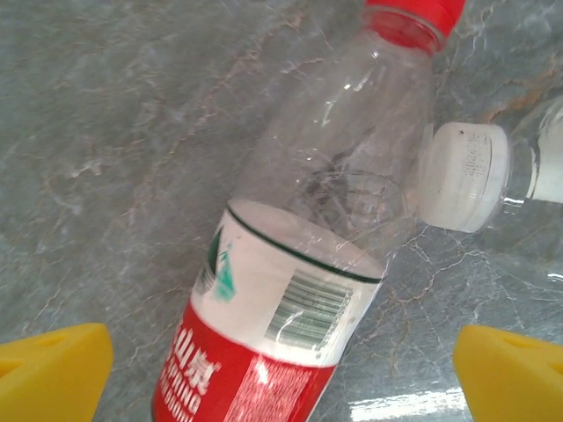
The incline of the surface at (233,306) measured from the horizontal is 20°.
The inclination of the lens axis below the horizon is 80°.
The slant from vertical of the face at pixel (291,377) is 64°.
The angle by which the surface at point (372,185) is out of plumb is 89°.
